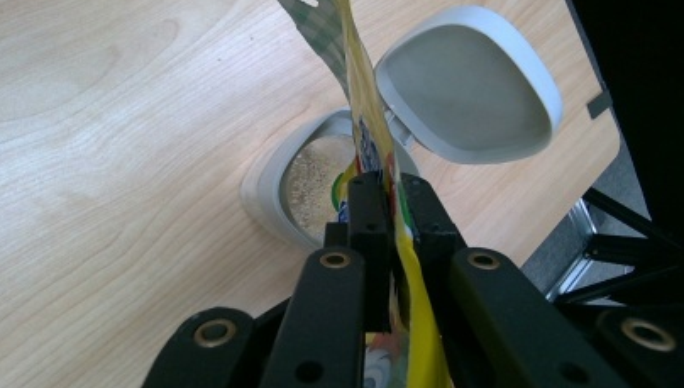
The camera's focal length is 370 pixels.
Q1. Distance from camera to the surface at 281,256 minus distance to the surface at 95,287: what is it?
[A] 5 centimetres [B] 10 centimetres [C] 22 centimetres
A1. [A] 5 centimetres

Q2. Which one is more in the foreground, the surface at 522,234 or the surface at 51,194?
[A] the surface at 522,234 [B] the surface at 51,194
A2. [B] the surface at 51,194

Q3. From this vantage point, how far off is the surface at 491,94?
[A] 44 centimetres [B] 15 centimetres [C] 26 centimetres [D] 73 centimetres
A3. [B] 15 centimetres

